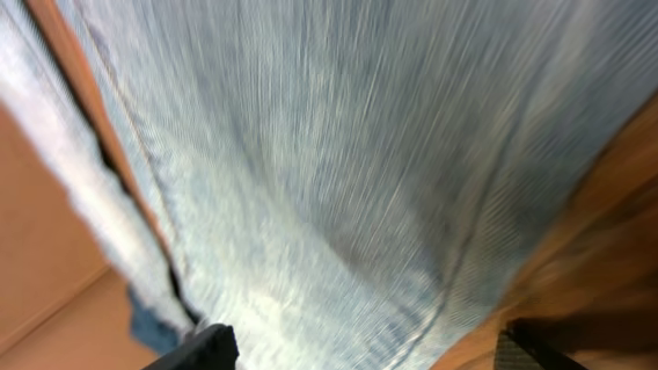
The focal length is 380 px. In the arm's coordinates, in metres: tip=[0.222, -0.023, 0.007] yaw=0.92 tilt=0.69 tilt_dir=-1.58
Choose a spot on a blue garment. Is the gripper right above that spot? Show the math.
Blue garment: at (364, 138)
Spot straight below the gripper: (412, 279)
Error right in the image ≈ -0.016 m
Error up in the image ≈ 0.043 m
Image right, in the arm's axes = (cos(yaw), sin(yaw)) = (cos(0.92), sin(0.92)) = (0.606, 0.796)
Image up, in the arm's axes = (-sin(yaw), cos(yaw)) = (-0.796, 0.606)
Move = error right × image right + error up × image up = -0.016 × (0.606, 0.796) + 0.043 × (-0.796, 0.606) = (-0.044, 0.013) m
New position = tip + move = (0.222, -0.023) + (-0.044, 0.013) = (0.178, -0.010) m
Distance to move = √((-0.044)² + 0.013²) = 0.046 m
Lined up (within 0.02 m)? 0.046 ≥ 0.02, so no
